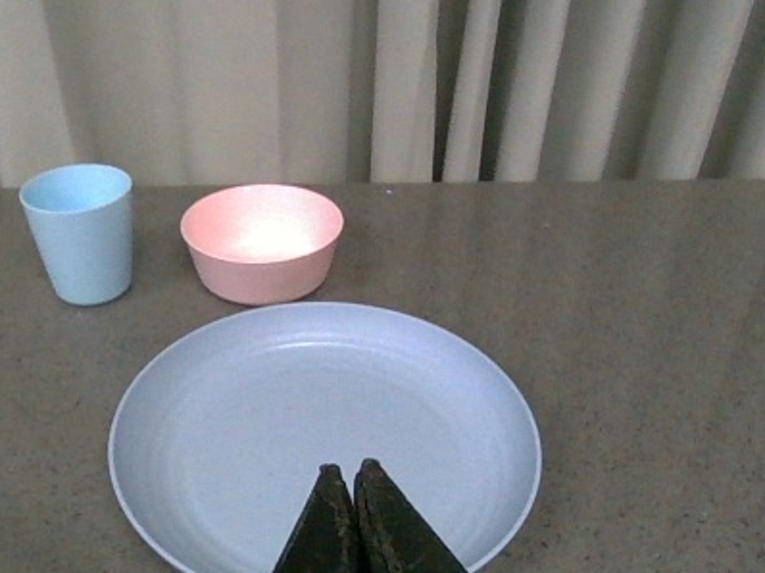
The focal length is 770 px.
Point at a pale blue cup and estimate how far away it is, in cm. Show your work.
Position in the image: (97, 254)
Edge pixels: (75, 166), (75, 304)
Apparent size = 304 - 166 = 138 px
Actual size ≈ 10.2 cm
Depth = focal length * actual size / apparent size = 770 * 10.2 / 138 = 56.9 cm
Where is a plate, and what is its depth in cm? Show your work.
Position in the image: (233, 418)
Edge pixels: (112, 475), (531, 417)
Apparent size = sqrt((531 - 112)^2 + (475 - 417)^2) = 423 px
Actual size ≈ 21.8 cm
Depth = focal length * actual size / apparent size = 770 * 21.8 / 423 = 39.7 cm
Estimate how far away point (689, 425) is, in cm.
44.0
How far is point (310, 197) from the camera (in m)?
0.592
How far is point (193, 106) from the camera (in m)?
0.686
